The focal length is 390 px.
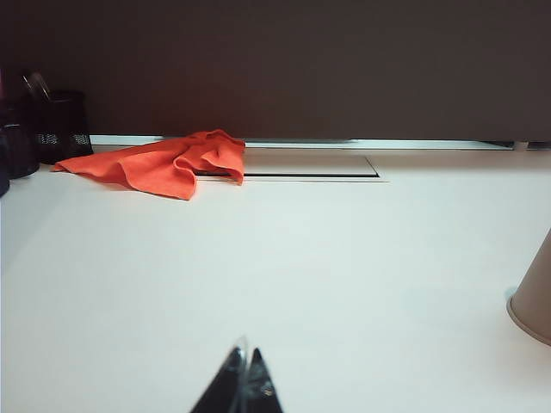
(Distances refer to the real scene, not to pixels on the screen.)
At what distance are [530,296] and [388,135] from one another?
0.435 meters

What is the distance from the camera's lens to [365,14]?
1.993ft

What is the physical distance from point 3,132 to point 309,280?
46.1cm

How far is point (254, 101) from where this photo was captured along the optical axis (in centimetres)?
66.3

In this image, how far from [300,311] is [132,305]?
146 mm

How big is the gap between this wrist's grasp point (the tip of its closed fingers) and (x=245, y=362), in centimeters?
21.1

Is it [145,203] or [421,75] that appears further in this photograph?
[421,75]

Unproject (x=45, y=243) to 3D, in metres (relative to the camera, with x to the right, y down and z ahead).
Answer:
(-0.252, 0.039, 0.416)

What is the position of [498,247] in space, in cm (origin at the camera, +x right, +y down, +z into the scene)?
(24.4, 4.5, 44.4)

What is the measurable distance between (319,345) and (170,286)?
14.8 centimetres

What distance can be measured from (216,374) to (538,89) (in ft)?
2.354

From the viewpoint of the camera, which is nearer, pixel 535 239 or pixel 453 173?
pixel 535 239

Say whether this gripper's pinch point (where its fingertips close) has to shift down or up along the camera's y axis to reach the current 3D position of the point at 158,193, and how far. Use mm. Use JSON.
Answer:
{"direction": "up", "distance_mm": 57}

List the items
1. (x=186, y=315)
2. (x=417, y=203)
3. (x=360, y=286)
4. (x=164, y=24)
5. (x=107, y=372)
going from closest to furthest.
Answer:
(x=107, y=372), (x=186, y=315), (x=360, y=286), (x=417, y=203), (x=164, y=24)

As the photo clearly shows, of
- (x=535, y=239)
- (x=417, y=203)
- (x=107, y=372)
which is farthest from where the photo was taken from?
(x=417, y=203)

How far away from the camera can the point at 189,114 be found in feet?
2.190

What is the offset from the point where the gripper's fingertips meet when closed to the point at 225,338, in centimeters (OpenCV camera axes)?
(-3.6, 6.6, 21.4)

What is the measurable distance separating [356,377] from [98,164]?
477 millimetres

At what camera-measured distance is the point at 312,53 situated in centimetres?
63.1

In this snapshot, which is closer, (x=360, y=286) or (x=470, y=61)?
(x=360, y=286)

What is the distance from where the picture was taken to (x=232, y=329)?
1.046ft

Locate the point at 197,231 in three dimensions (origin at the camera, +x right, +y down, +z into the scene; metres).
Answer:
(-0.099, 0.027, 0.451)

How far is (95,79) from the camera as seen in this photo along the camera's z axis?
63.0cm

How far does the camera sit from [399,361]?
296 mm

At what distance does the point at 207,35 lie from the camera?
60.7cm

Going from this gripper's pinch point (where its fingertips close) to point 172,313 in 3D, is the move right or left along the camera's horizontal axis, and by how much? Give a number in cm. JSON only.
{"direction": "left", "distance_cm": 8.4}

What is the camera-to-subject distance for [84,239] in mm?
428
